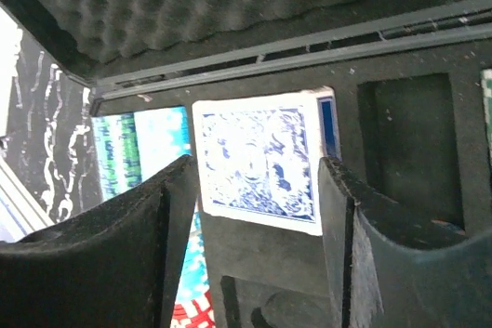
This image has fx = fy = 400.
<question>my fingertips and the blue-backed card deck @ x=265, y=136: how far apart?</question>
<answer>5.7 cm.</answer>
